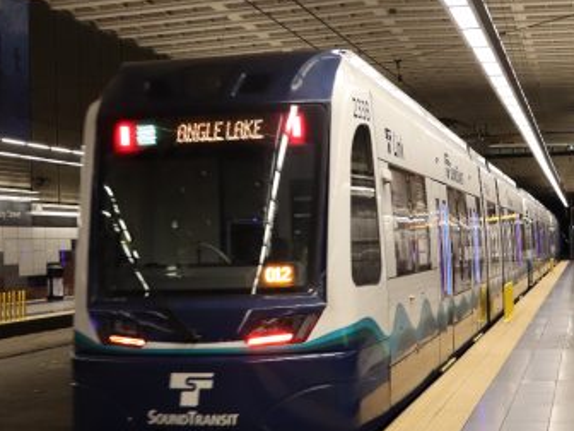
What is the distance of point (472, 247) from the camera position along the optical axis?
12.9 m

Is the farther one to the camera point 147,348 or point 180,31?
point 180,31

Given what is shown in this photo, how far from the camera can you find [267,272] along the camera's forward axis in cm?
653

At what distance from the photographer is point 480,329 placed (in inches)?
559

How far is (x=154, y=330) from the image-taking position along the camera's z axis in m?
6.59

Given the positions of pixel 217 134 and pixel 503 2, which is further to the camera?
pixel 503 2

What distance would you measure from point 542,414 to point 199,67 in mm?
3750

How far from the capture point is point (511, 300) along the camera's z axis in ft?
57.7

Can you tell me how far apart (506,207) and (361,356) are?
1367cm

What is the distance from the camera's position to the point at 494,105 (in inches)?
1661

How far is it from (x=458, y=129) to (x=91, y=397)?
46.7 meters

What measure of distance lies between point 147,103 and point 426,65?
86.6 feet

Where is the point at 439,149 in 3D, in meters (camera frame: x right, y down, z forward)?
(1.67, -0.72, 10.72)

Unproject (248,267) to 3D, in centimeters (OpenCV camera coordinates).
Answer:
(-25, 34, 657)

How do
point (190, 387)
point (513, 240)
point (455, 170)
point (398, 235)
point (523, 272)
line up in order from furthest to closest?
point (523, 272) → point (513, 240) → point (455, 170) → point (398, 235) → point (190, 387)

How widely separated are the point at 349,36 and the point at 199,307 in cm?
2246

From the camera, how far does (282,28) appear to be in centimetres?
2781

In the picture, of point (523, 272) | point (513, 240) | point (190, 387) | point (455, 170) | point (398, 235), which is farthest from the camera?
point (523, 272)

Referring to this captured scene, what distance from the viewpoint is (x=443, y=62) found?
32.1 meters

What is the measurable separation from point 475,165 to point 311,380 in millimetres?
8909

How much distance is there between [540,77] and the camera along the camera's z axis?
36717mm

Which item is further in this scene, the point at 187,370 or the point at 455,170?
the point at 455,170

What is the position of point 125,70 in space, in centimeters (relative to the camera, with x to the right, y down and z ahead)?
(-119, -107, 737)
